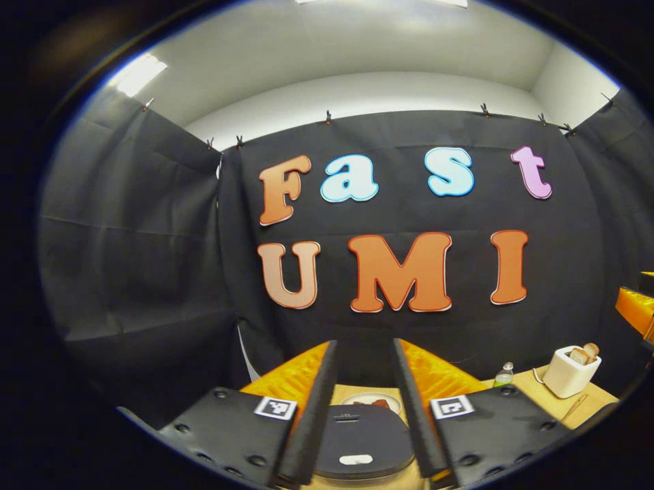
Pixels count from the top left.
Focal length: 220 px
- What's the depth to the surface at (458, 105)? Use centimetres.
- About 91.4 cm
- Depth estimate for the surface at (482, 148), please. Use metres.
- About 0.655 m
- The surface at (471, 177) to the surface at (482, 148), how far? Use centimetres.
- About 19.7 cm
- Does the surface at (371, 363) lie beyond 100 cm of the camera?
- No
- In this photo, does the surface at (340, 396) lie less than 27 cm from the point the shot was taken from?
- No
